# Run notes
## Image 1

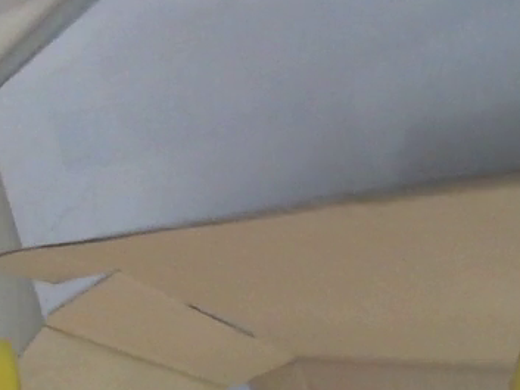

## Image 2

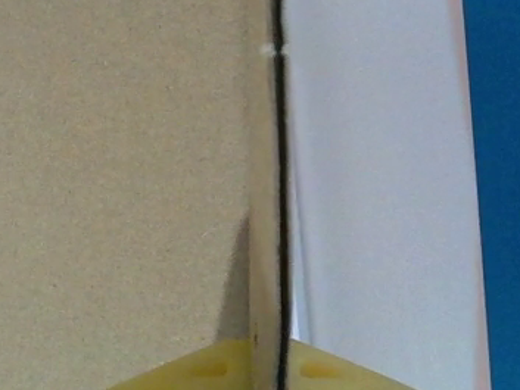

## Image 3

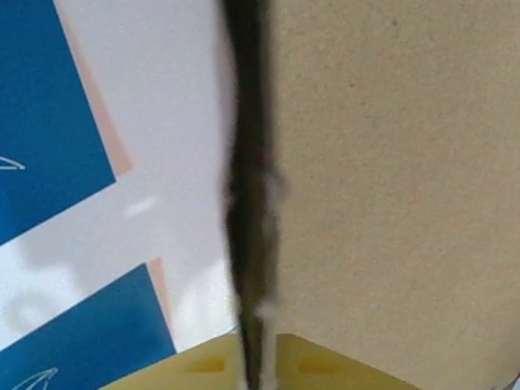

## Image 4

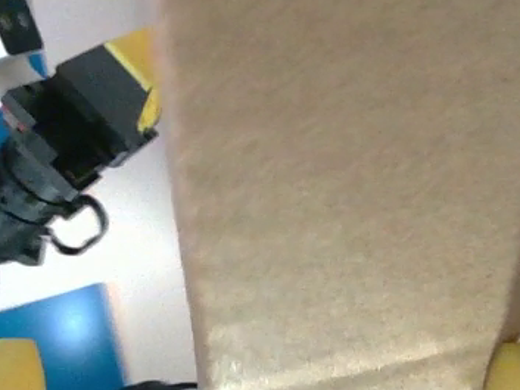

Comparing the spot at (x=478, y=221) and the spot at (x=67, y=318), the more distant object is the spot at (x=67, y=318).
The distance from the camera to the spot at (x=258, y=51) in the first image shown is 404 mm.
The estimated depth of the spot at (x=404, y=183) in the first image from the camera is 350 mm.
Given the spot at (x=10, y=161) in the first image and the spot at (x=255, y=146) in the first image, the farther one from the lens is the spot at (x=10, y=161) in the first image.
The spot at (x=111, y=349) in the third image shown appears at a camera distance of 642 mm.
